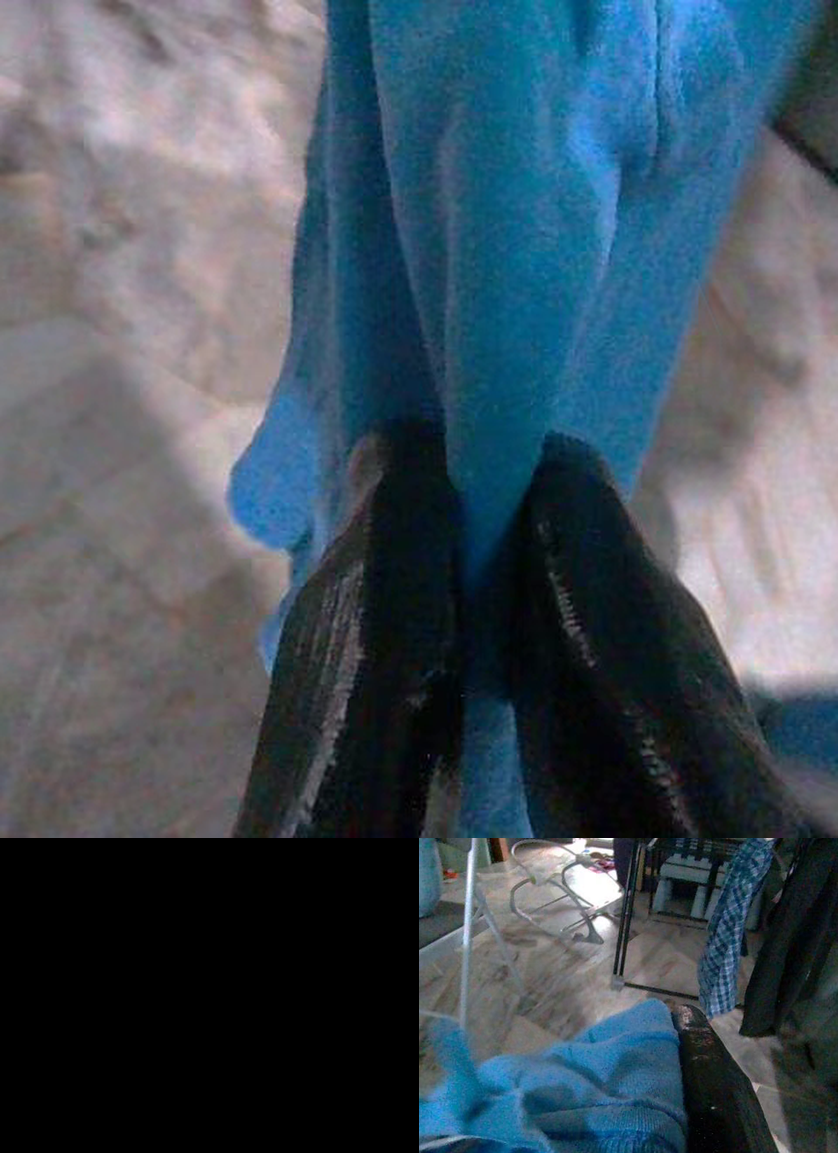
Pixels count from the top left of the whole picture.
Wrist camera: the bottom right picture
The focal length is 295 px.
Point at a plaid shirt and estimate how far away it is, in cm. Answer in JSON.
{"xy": [729, 925], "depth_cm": 70.8}
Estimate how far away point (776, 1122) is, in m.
0.893
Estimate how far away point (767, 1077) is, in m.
1.008
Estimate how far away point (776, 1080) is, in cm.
100.5
